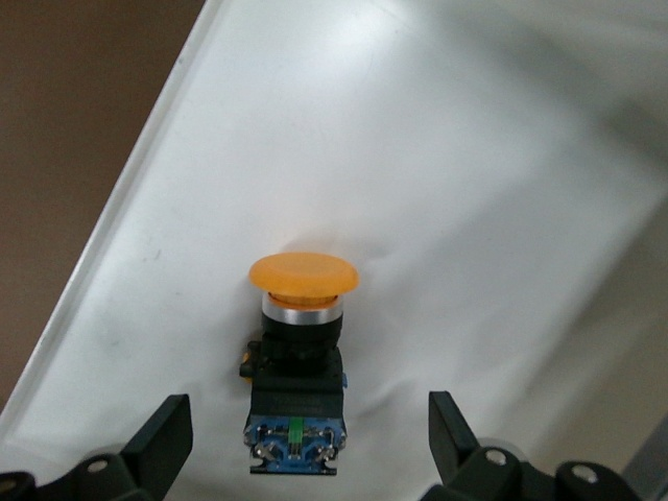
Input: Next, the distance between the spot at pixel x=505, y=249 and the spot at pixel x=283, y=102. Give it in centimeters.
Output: 10.7 centimeters.
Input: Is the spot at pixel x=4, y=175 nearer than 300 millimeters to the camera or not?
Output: Yes.
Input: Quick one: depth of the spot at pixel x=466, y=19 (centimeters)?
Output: 14.9 centimeters.
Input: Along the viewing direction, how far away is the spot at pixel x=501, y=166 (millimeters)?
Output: 160 millimeters.
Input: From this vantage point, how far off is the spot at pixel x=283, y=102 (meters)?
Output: 0.150 meters.
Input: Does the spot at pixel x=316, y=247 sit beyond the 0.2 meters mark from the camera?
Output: No.
